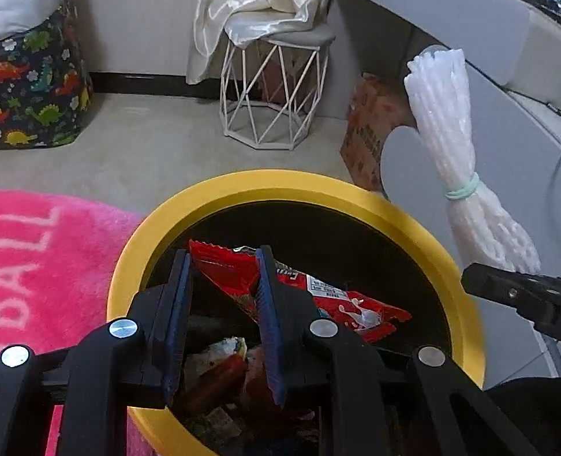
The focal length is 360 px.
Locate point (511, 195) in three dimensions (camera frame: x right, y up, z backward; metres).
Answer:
(0.361, 0.034, -0.465)

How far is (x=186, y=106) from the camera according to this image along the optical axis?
4.361 feet

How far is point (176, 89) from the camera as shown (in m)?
1.332

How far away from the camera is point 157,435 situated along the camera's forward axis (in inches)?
5.77

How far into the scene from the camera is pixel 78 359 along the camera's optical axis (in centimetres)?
6.3

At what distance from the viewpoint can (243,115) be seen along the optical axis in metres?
1.314

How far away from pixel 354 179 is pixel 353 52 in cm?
52.7

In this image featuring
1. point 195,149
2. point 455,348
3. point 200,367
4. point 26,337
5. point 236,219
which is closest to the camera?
point 26,337

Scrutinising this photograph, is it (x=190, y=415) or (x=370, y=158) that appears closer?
(x=190, y=415)

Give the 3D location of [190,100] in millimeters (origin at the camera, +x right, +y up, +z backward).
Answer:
(-363, 522, -1364)

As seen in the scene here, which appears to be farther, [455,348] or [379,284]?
[379,284]

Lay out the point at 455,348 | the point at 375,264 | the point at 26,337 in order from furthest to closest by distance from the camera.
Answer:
the point at 375,264
the point at 455,348
the point at 26,337

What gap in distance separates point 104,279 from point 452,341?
27.4 cm

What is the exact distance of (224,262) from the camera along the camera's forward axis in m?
0.123

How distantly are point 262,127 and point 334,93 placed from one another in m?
0.375

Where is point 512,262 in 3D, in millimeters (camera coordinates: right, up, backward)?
(138, -25, -177)

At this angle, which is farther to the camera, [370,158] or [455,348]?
[370,158]

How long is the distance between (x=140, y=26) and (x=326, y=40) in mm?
701

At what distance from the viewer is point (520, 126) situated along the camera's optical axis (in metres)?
0.433

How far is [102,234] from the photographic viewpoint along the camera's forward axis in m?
0.273

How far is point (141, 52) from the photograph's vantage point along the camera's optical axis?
3.890 feet

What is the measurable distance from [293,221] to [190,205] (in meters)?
0.105

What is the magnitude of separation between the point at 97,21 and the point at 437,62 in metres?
1.365
